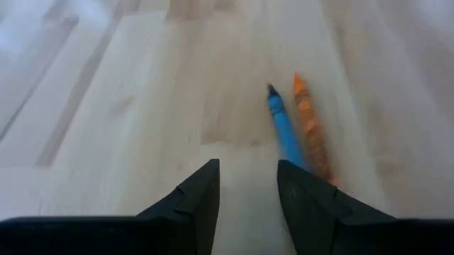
Prompt: In this image, is the blue crayon @ (x=291, y=147) less than 0.012 metres from the tips of the fingers?
Response: nope

